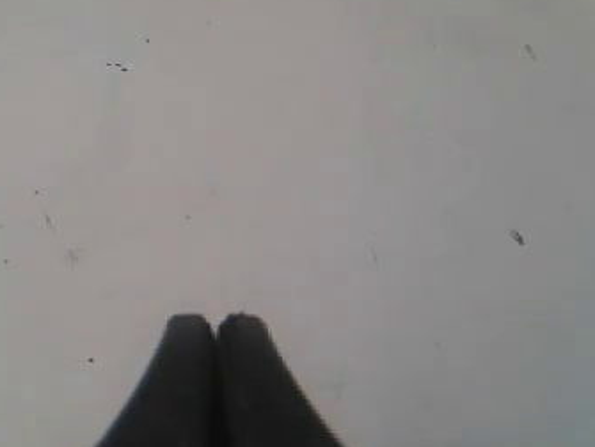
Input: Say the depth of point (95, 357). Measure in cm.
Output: 25 cm
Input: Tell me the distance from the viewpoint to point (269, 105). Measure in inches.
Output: 11 in
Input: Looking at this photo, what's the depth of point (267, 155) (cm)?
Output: 28 cm
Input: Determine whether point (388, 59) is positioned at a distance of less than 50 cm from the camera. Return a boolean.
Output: true
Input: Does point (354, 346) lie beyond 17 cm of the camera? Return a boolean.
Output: true
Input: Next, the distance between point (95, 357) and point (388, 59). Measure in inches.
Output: 6 in
